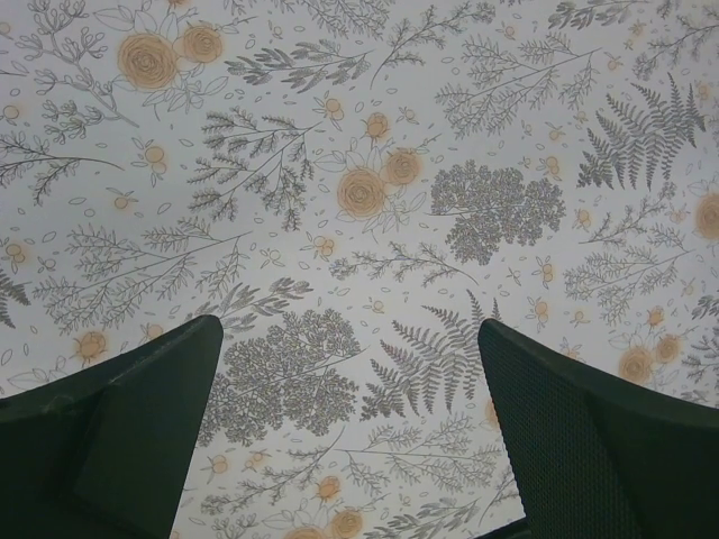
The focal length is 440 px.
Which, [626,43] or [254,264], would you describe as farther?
[626,43]

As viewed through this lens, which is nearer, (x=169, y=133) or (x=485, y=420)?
(x=169, y=133)

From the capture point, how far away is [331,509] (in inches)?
14.71

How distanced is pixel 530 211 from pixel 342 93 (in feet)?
0.64

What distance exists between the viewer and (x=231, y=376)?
345mm

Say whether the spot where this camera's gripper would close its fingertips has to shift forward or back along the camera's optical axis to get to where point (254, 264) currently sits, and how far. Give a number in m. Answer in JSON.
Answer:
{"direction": "forward", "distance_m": 0.192}

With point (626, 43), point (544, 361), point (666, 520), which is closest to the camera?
point (666, 520)

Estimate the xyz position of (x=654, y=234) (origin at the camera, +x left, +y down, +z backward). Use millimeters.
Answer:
(-296, -38, -424)

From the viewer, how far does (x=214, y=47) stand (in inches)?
12.63

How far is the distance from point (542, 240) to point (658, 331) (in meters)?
0.17

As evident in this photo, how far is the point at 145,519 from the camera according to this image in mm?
98

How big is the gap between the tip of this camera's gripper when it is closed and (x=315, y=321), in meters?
0.21

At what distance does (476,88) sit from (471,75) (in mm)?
11

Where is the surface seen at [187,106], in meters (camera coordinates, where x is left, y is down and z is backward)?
(0.120, -0.123, -0.320)

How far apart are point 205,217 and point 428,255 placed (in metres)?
0.18

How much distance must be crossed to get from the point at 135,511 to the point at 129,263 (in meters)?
0.26

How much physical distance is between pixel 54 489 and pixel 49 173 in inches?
12.01

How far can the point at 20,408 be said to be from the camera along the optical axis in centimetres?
7.2

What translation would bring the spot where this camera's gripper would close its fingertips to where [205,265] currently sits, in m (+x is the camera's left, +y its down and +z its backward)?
(0.109, -0.024, -0.184)

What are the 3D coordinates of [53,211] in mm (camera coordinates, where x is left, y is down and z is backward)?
(209, -44, -307)

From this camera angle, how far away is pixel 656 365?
440 mm

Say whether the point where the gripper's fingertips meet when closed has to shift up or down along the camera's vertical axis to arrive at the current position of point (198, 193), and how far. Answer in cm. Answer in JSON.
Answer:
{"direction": "up", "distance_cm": 7.8}

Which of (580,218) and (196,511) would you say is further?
(580,218)

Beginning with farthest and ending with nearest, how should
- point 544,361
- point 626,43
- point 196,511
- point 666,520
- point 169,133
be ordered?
point 626,43
point 196,511
point 169,133
point 544,361
point 666,520

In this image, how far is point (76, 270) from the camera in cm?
31.4

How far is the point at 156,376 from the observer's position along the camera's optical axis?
0.10m

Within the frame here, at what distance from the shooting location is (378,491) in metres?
0.38
